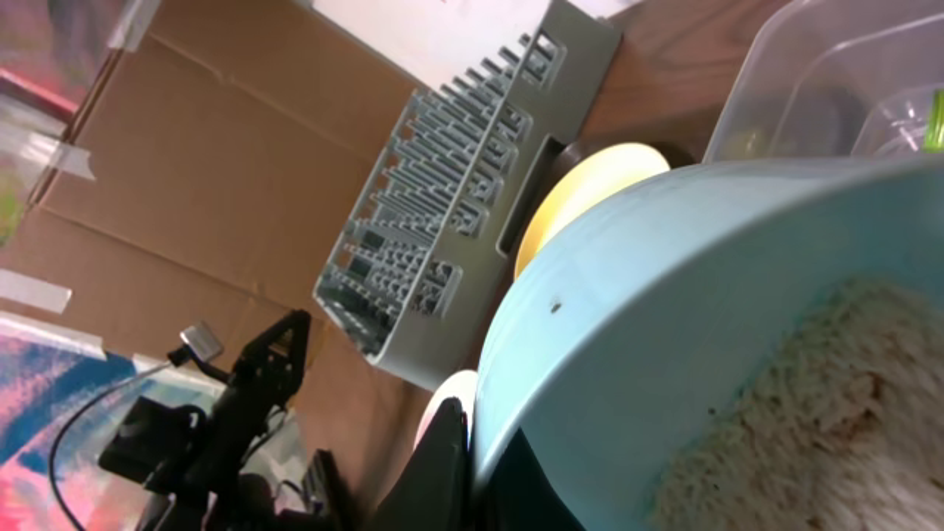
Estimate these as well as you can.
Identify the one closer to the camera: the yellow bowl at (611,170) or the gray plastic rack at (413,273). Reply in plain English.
The closer one is the yellow bowl.

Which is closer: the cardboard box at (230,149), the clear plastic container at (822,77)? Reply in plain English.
Looks like the clear plastic container.

